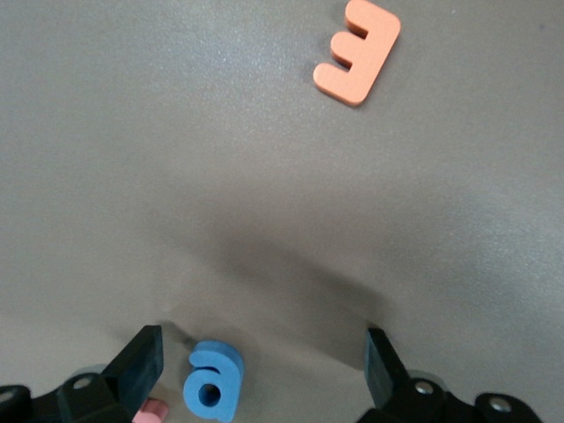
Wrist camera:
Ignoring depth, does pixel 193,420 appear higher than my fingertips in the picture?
no
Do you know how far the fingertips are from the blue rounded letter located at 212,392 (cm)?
3.0 cm
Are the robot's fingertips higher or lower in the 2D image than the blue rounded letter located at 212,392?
higher
